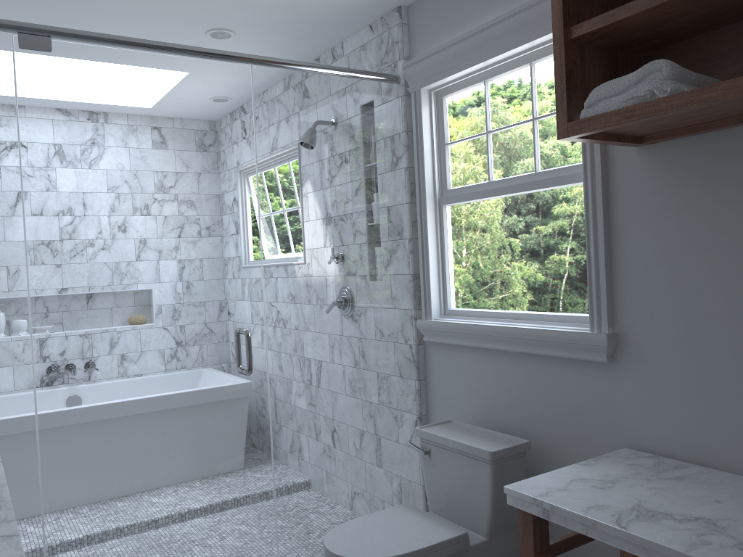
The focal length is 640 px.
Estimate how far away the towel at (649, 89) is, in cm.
170.1
